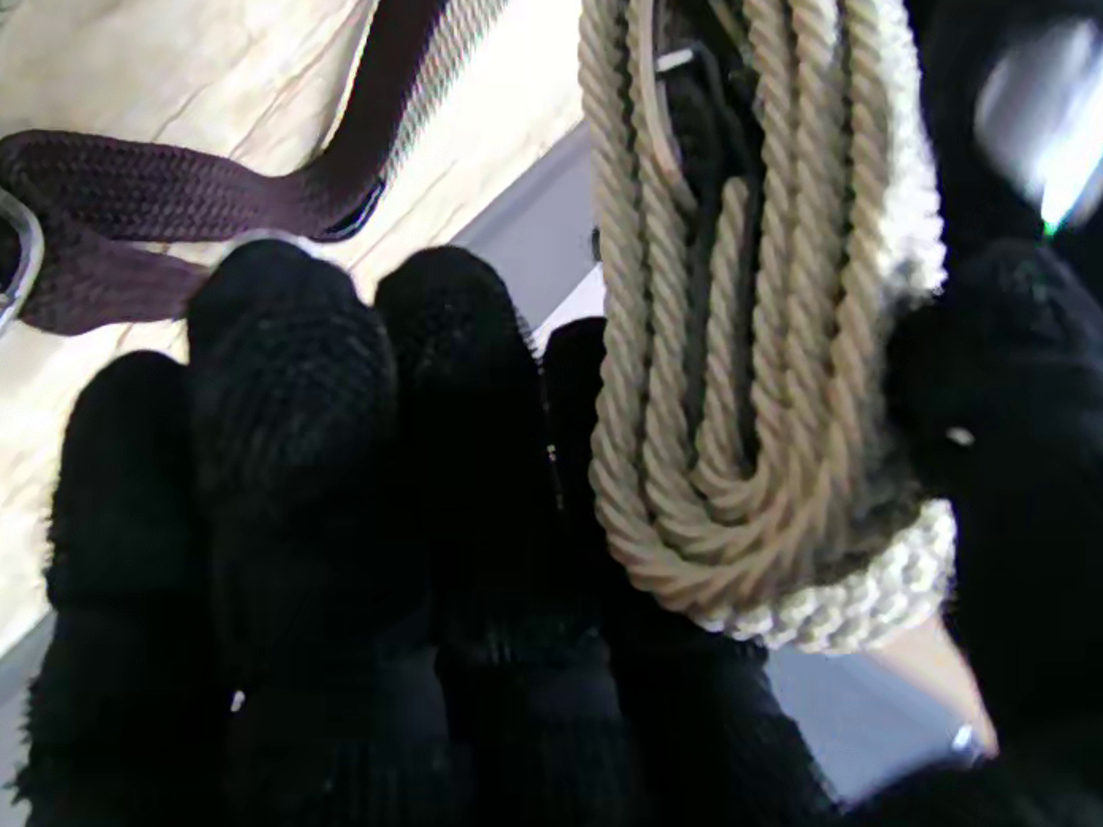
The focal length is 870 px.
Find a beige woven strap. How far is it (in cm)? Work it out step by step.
Position in the image: (776, 529)
Endpoints: (602, 246), (938, 232)
Size in the image = √((938 − 602)² + (246 − 232)²) = 336 px
Actual size ≈ 3.6 cm
Distance = focal length × actual size ÷ size in the image = 870 × 3.6 ÷ 336 = 9.3 cm
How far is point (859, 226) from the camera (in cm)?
8.7
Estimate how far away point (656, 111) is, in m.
0.10
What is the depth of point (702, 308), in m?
0.10
